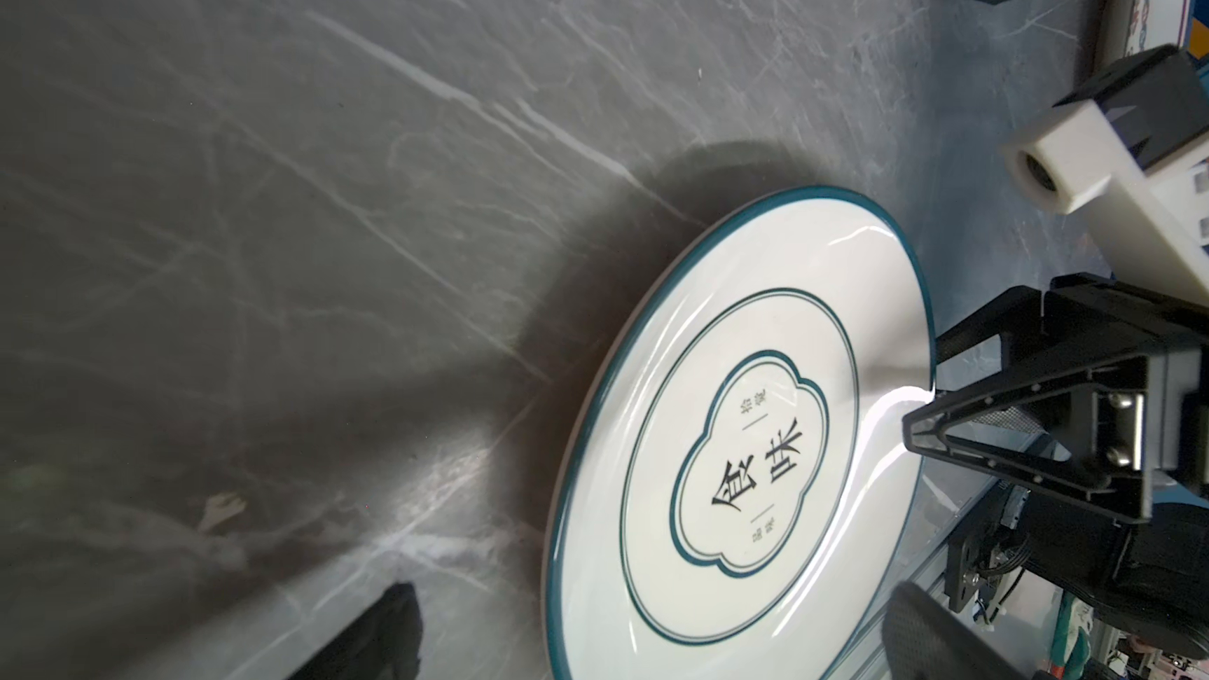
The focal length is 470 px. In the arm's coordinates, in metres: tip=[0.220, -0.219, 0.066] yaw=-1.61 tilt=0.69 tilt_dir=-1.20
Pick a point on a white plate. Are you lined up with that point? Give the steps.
White plate: pixel (735, 482)
Spot straight below the gripper: (561, 509)
Error right in the picture ≈ 0.070 m
Error up in the picture ≈ -0.015 m (measured parallel to the ground, though from here the point appears above the landing spot)
Picture right, in the arm's axes = (cos(yaw), sin(yaw)) = (cos(-1.61), sin(-1.61)) = (-0.039, -0.999)
Picture up, in the arm's axes = (-sin(yaw), cos(yaw)) = (0.999, -0.039)
Move = error right · picture right + error up · picture up = 0.070 · (-0.039, -0.999) + (-0.015) · (0.999, -0.039) = (-0.018, -0.069) m
Target = tip + move = (0.220, -0.219) + (-0.018, -0.069) = (0.202, -0.288) m
Distance to move = √((-0.018)² + (-0.069)²) = 0.071 m
Lined up (within 0.02 m)? 0.071 ≥ 0.02, so no
